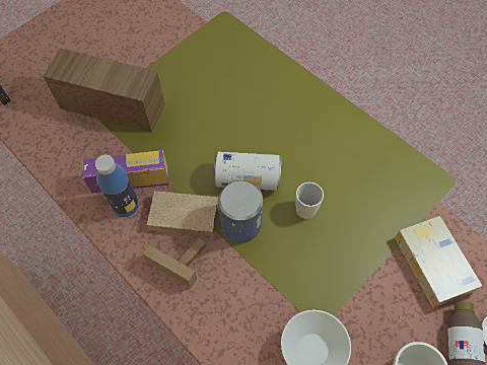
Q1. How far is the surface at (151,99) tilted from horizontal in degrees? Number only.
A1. 90

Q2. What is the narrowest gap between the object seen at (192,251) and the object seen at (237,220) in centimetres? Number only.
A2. 3.8

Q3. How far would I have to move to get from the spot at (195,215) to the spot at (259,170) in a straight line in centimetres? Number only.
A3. 14.1

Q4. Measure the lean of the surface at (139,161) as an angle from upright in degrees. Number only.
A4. 90

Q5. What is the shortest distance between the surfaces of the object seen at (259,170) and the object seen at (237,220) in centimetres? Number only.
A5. 2.5

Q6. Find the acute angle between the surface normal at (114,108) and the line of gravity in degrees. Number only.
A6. 90

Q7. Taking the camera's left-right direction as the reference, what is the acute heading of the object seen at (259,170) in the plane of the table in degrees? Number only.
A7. 4

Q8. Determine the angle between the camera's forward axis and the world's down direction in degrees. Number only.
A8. 27

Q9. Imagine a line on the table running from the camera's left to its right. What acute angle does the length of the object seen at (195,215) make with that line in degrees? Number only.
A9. 7

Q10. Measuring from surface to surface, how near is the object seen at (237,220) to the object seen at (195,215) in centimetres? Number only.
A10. 1.1

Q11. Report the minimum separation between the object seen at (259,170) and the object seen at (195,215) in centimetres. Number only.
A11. 2.1

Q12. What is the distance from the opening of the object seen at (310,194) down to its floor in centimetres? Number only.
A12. 6.0

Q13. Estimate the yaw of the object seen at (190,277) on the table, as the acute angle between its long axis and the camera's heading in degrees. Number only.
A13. 59

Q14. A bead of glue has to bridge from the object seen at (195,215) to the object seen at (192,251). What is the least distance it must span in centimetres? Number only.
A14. 1.0

